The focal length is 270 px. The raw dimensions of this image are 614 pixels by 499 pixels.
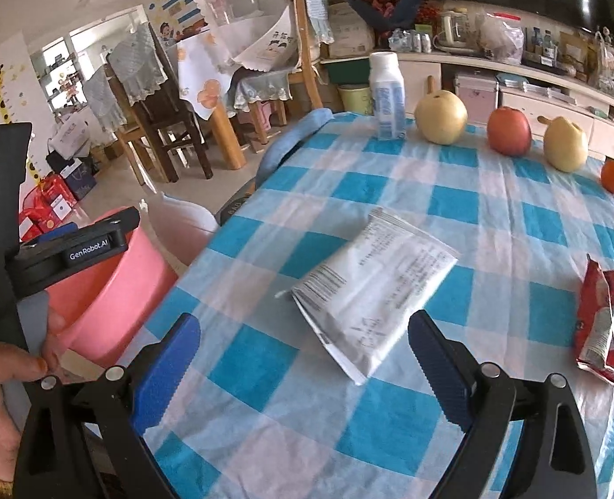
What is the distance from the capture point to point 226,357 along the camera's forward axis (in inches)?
7.83

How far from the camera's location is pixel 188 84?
99.1cm

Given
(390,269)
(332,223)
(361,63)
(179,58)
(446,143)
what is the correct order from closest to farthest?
(390,269) → (332,223) → (446,143) → (179,58) → (361,63)

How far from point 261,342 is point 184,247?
0.224 meters

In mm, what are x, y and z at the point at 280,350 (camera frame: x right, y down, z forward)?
(-20, 76, 196)

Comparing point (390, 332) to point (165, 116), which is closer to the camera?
point (390, 332)

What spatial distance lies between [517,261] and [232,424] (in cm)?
26.9

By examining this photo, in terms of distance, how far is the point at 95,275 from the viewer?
0.342 m

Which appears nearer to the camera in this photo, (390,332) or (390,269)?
(390,332)

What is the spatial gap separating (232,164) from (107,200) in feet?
4.352

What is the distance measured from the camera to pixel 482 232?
22.4cm

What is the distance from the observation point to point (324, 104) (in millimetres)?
1513

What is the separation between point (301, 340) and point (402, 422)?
9.6 cm

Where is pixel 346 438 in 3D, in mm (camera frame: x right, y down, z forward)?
(25, 120, 141)

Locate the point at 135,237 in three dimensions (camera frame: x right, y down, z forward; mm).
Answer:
(-187, -12, 255)

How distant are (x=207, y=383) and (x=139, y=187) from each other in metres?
2.014

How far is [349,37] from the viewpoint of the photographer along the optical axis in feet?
3.710

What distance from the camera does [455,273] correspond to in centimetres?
20.4

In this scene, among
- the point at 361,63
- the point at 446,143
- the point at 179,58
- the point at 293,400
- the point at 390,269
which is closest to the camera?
the point at 293,400

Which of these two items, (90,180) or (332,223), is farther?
(90,180)

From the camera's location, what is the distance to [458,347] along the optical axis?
0.080 m

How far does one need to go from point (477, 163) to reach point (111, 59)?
5.350 feet

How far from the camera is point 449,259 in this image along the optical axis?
0.683 feet
